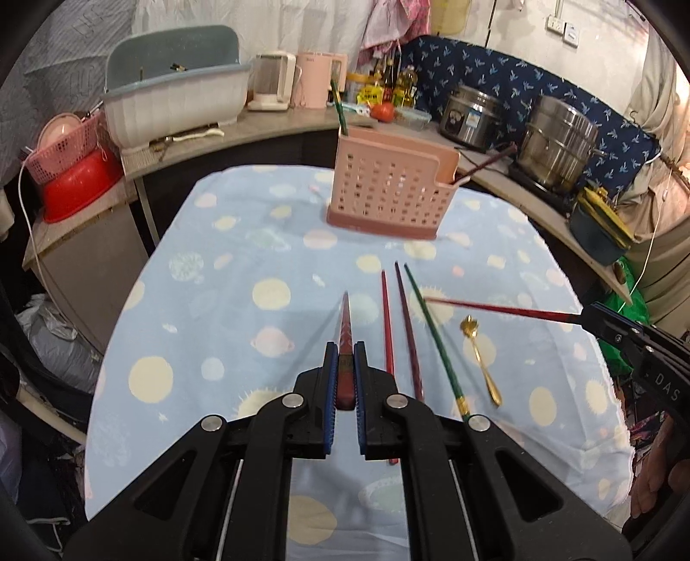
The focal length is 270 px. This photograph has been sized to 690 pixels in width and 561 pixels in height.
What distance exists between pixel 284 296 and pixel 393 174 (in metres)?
0.215

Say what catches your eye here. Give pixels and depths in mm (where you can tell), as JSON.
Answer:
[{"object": "gold spoon", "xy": [479, 358], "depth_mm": 282}, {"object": "dark red chopstick", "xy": [345, 327]}, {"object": "blue tablecloth", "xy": [215, 302], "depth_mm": 281}, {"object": "green chopstick", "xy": [437, 339], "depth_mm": 291}, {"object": "dark brown chopstick", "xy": [409, 332], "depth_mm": 293}]

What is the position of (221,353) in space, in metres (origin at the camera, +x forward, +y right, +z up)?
(0.241, -0.125, -0.074)

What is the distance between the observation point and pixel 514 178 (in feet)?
2.492

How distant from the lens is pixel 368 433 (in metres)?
0.064

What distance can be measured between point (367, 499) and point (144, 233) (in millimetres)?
704

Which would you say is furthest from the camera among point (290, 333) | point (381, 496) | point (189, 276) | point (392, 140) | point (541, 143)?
point (541, 143)

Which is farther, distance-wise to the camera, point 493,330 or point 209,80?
point 209,80

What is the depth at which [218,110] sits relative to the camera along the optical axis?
527 millimetres

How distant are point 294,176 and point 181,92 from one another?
1.209ft

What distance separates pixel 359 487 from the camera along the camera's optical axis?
0.569ft

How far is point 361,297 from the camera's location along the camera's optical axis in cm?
32.2

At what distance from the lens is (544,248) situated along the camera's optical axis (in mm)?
469

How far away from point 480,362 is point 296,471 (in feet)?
0.766

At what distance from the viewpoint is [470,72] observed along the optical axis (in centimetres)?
89.9

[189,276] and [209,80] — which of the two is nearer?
[189,276]

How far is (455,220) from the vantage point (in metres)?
0.478

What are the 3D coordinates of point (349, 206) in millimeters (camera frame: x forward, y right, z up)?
(388, 7, 111)
